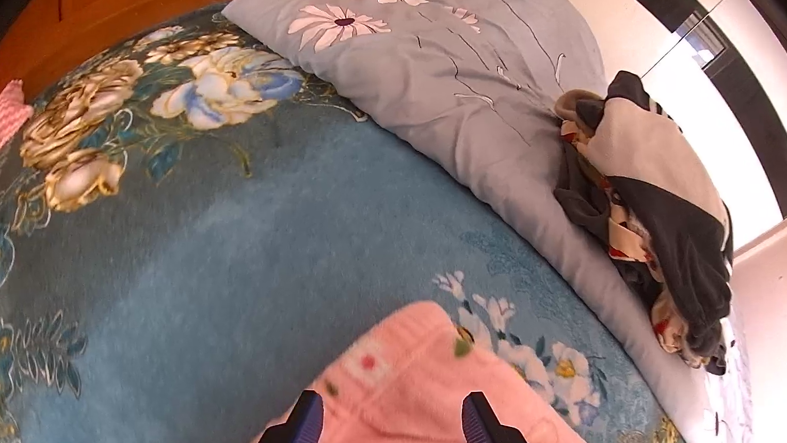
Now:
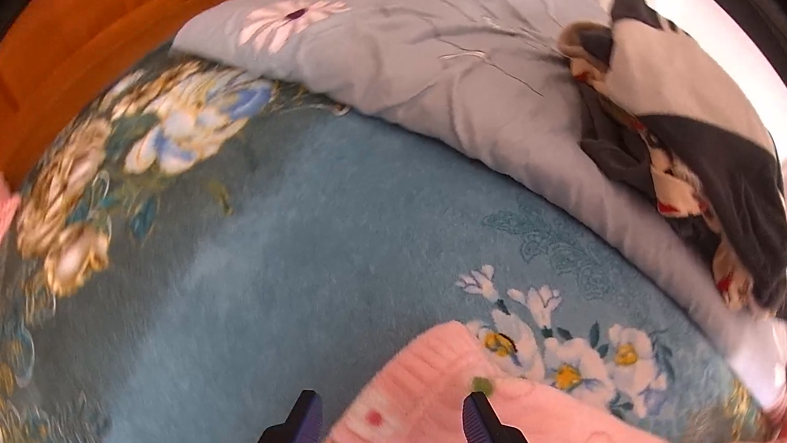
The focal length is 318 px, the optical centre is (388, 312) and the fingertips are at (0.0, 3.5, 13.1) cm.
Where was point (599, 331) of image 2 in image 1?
[544, 344]
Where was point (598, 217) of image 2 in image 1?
[557, 252]
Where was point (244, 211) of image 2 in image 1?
[263, 178]
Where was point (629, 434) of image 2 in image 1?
[570, 434]
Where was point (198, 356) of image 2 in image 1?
[197, 292]
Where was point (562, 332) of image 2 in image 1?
[514, 338]
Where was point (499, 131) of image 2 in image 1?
[489, 167]
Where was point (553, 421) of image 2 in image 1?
[511, 393]
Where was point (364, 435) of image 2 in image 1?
[356, 376]
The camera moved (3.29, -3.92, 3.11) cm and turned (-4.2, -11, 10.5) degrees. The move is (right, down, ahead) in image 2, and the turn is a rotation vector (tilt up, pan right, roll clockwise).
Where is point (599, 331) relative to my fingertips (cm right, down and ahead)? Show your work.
In image 1: (544, 344)
Lens distortion: too large to triangulate
Depth by eye ≈ 23.2 cm
Right of the camera ≈ 18.3 cm
Down from the camera ≈ 1.7 cm
From the fingertips = (right, down, depth) - fingertips = (18.3, 1.7, 23.2) - (0.0, 3.5, 13.1) = (18.3, -1.8, 10.1) cm
Between the fingers? no
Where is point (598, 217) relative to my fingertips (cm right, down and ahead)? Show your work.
In image 1: (557, 252)
Lens distortion: too large to triangulate
Depth by eye ≈ 23.8 cm
Right of the camera ≈ 19.4 cm
Down from the camera ≈ -8.8 cm
From the fingertips = (right, down, depth) - fingertips = (19.4, -8.8, 23.8) - (0.0, 3.5, 13.1) = (19.4, -12.3, 10.7) cm
Between the fingers? no
